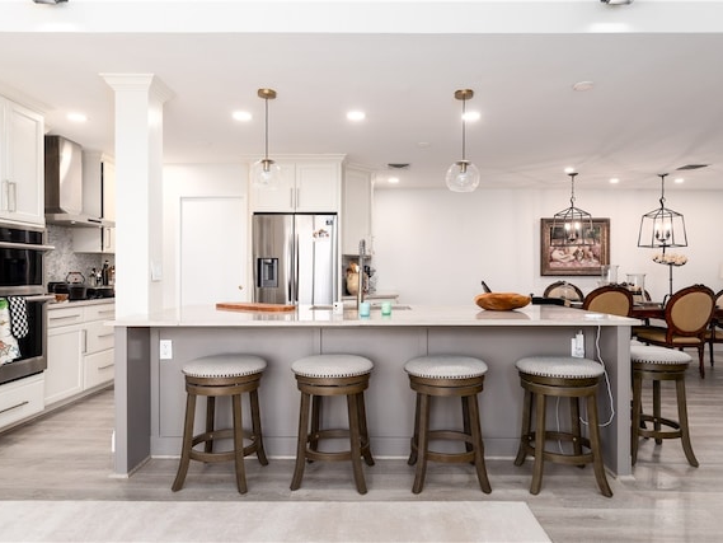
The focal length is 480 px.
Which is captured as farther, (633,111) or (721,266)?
(721,266)

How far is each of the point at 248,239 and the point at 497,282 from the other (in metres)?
3.71

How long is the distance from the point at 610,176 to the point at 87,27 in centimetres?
583

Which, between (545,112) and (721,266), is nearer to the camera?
(545,112)

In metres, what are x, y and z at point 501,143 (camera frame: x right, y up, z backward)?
(1.34, 1.23, -4.54)

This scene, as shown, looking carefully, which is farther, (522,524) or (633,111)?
(633,111)

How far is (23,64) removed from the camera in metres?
2.87

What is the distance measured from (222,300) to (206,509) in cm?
346

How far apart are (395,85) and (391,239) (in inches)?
157

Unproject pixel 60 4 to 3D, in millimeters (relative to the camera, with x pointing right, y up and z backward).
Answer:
(-1540, 1366, -2473)

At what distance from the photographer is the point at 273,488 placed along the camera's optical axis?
8.10 ft

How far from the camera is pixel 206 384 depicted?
7.95 ft

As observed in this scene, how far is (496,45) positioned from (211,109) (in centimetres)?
215

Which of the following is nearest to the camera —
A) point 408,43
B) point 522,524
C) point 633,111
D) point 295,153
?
point 522,524

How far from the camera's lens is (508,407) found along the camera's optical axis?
9.38 feet

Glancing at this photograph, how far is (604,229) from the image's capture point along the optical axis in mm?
7008

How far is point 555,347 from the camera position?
9.29ft

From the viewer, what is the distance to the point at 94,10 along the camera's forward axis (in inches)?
97.8

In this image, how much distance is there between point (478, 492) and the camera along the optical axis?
2.41 m

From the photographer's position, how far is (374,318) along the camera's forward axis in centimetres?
266

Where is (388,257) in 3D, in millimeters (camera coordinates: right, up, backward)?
(397, 207, -7053)

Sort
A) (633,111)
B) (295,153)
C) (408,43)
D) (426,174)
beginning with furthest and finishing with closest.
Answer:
(426,174)
(295,153)
(633,111)
(408,43)

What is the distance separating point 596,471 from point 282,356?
1799 millimetres
